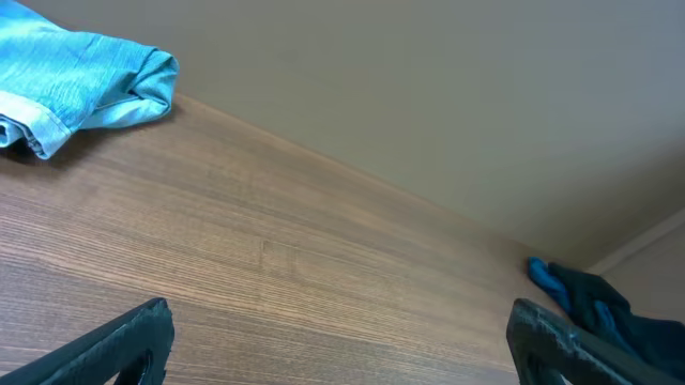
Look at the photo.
Estimate the vertical offset, in the gripper's frame, from the end-effector axis to the pale blue denim garment at <87, 80>.
(A) up: 2 cm
(B) down: 2 cm
(A) up: 2 cm
Estimate the left/right move needed to align the gripper with the pale blue denim garment at <87, 80>.
(A) right: 26 cm
(B) left: 26 cm
(B) left: 26 cm
fingertips to the pale blue denim garment at <87, 80>, forward component along the tool axis only?
(A) 20 cm
(B) 42 cm
(C) 29 cm
(D) 14 cm
(C) 29 cm
